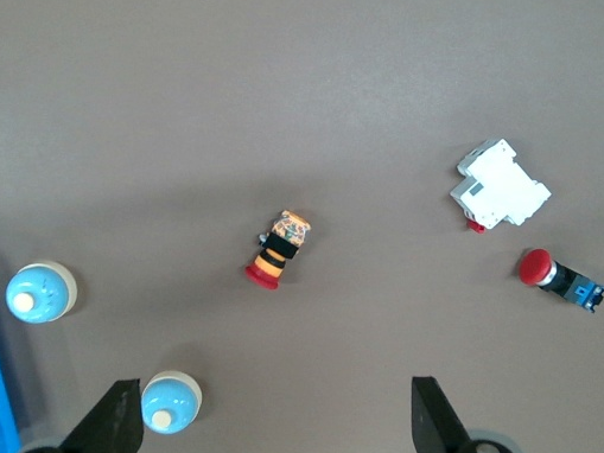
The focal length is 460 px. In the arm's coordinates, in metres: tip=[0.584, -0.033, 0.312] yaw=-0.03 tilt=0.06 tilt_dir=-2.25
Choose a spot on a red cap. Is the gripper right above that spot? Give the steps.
Red cap: at (536, 263)
Spot straight below the gripper: (302, 231)
Offset right in the image ≈ 0.232 m
Offset up in the image ≈ -0.034 m
Image right, in the arm's axes = (cos(yaw), sin(yaw)) = (cos(-0.03), sin(-0.03)) = (1.000, -0.030)
Image up, in the arm's axes = (-sin(yaw), cos(yaw)) = (0.030, 1.000)
Move = offset right * image right + offset up * image up = 0.232 * (1.000, -0.030) + (-0.034) * (0.030, 1.000) = (0.231, -0.041) m
Target = tip + move = (0.584, -0.033) + (0.231, -0.041) = (0.815, -0.074) m
Length of the move = sqrt(0.231^2 + (-0.041)^2) = 0.235 m
Lined up (within 0.02 m)? 0.235 >= 0.02, so no
